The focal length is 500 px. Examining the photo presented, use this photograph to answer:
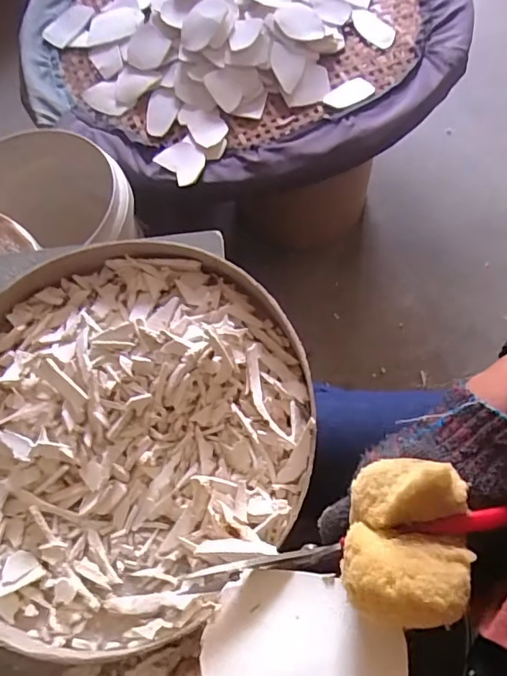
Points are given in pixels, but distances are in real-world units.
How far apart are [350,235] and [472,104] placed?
43.0 centimetres

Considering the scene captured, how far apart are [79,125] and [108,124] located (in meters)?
0.05

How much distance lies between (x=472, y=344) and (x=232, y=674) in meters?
0.82

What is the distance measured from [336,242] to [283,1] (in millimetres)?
454

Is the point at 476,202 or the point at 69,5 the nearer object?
the point at 69,5

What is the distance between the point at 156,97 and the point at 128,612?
816 millimetres

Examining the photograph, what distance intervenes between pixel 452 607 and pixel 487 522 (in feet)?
0.16

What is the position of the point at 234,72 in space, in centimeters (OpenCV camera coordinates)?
(-3.2, -45.2, 84.1)

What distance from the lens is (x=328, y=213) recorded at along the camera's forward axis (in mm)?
1052

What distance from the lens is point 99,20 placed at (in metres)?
0.96

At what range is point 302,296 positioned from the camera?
102.4 cm

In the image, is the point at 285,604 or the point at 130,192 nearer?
the point at 285,604

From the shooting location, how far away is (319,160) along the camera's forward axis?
794mm

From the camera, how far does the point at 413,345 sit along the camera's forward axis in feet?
3.19

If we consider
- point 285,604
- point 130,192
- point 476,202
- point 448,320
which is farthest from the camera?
point 476,202

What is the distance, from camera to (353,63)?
0.85m

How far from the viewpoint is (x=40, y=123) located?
90.8 centimetres

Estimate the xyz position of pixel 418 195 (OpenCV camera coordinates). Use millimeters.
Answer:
(372, -321, 1106)

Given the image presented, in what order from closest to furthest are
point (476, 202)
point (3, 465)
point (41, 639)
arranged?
1. point (41, 639)
2. point (3, 465)
3. point (476, 202)

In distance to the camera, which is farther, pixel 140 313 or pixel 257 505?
pixel 140 313

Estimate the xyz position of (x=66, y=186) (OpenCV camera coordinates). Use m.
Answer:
(-0.343, -0.279, 0.923)

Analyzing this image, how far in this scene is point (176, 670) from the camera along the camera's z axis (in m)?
0.34

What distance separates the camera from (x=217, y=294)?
1.395ft
